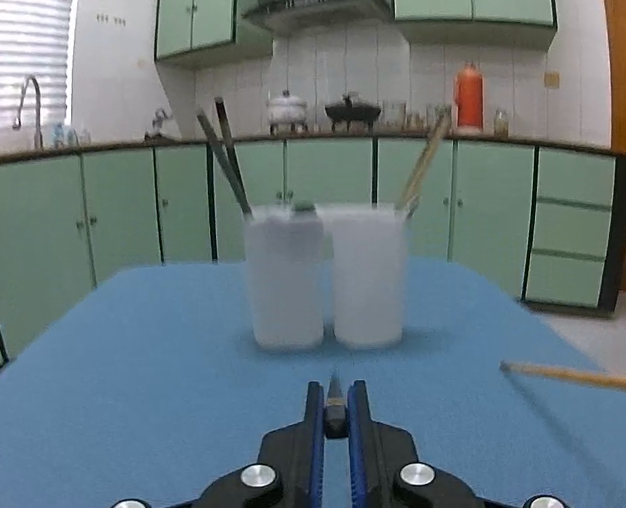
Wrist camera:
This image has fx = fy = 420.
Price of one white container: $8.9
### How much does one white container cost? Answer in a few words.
$8.9

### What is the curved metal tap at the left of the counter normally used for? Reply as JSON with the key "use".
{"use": "running water into a sink"}

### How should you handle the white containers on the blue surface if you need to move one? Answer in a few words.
Keep it upright, move it slowly

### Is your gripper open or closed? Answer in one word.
Closed

### Say whether the blue table near x=128, y=435 is located less than 0.12 meters from the camera that shot this. (yes/no)
no

